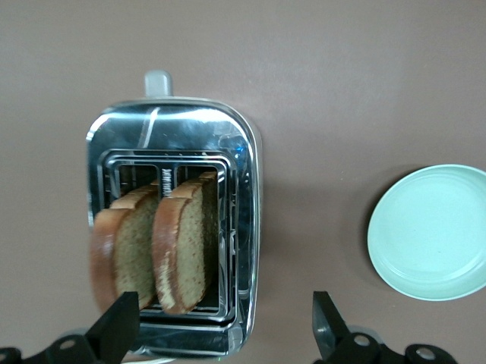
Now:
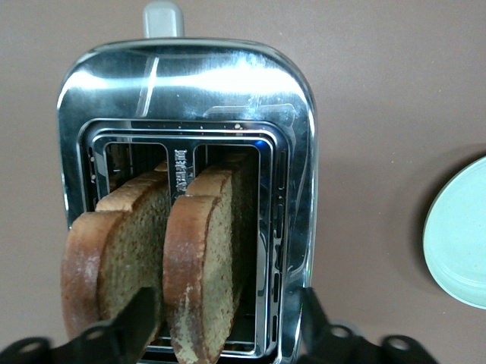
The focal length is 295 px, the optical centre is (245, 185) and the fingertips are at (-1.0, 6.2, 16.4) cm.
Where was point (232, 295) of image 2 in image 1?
[204, 273]
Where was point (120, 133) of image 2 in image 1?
[127, 158]
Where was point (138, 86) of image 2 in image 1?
[140, 128]
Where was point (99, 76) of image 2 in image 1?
[115, 122]
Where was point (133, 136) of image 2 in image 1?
[135, 160]
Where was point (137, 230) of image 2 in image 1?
[137, 222]
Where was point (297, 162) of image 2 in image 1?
[241, 177]
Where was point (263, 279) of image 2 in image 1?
[224, 258]
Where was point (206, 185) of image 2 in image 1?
[182, 191]
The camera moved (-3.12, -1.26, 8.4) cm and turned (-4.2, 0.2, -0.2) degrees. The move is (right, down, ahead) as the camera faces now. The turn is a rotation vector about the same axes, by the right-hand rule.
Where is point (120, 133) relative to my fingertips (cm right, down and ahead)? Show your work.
Match in image 1: (127, 158)
Lens distortion: small
Without the rotation = (127, 158) rotated by (4.2, -0.2, 0.2) degrees = (125, 136)
Parallax in x = 125 - 120 = 5 px, too small to triangulate
Estimated depth ~ 16.1 cm
Right of the camera = (x - centre x) * depth / focal length = (120 - 245) * 16.1 / 295 = -6.8 cm
Down from the camera = (y - centre y) * depth / focal length = (133 - 185) * 16.1 / 295 = -2.8 cm
Offset = (right, down, depth) - fingertips = (-6.8, -2.8, 16.1) - (-1.0, 6.2, 16.4) = (-5.8, -9.0, -0.3) cm
Between the fingers? no
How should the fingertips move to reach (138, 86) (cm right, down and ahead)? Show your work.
Match in image 1: (140, 128)
Lens distortion: small
Without the rotation = (140, 128) rotated by (4.2, -0.2, 0.2) degrees = (137, 105)
Parallax in y = 105 - 86 = 19 px
Pixels from centre = 105 - 185 = -80 px
Depth = (focal length * move down - pixels from centre * move ahead) / parallax = (295 * (-1.26) - (-80) * 8.4) / 19 = (-371.7 - (-672)) / 19 = 300.3 / 19 = 15.8 cm
Right of the camera = (x - centre x) * depth / focal length = (138 - 245) * 15.8 / 295 = -5.7 cm
Down from the camera = (y - centre y) * depth / focal length = (86 - 185) * 15.8 / 295 = -5.3 cm
Offset = (right, down, depth) - fingertips = (-5.7, -5.3, 15.8) - (-1.0, 6.2, 16.4) = (-4.7, -11.5, -0.6) cm
Between the fingers? no
